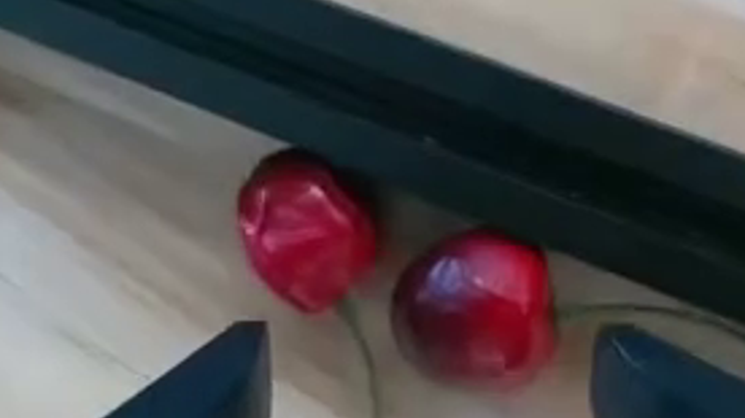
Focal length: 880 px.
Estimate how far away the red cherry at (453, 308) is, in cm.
12.1
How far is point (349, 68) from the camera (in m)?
0.116
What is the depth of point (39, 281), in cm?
16.1
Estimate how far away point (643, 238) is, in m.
0.112
